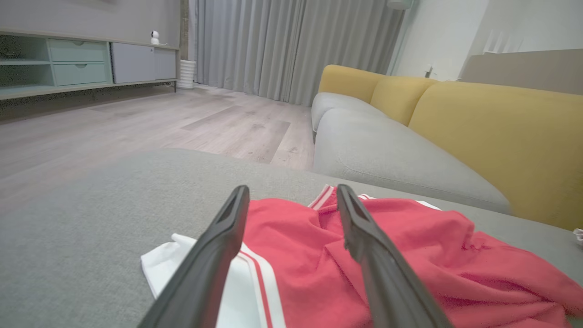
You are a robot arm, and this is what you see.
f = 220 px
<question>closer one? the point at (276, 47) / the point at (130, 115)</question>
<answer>the point at (130, 115)</answer>
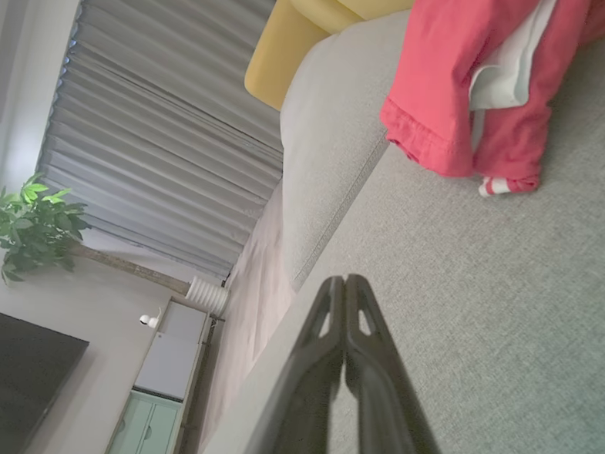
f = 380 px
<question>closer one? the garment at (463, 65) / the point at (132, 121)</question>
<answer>the garment at (463, 65)</answer>
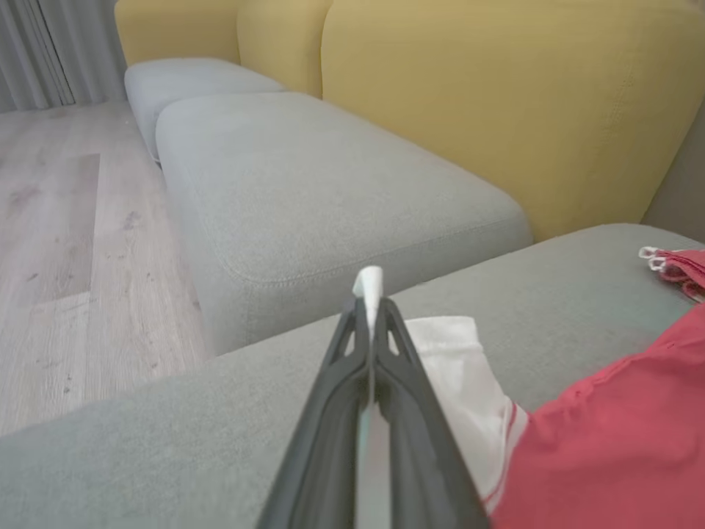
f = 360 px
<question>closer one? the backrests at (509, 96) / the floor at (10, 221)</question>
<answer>the backrests</answer>
